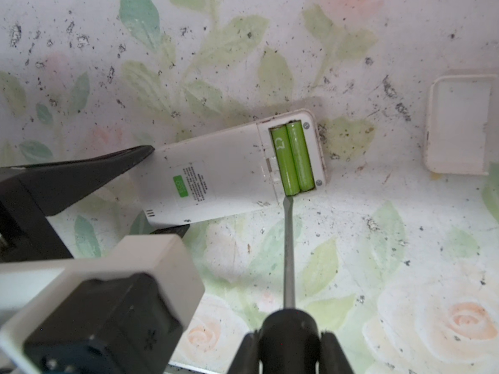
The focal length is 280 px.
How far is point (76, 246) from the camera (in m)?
0.251
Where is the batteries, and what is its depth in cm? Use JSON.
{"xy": [293, 159], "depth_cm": 18.7}
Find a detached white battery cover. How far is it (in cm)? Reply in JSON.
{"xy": [458, 123], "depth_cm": 18.0}
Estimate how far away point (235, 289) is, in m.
0.223
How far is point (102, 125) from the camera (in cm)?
23.5
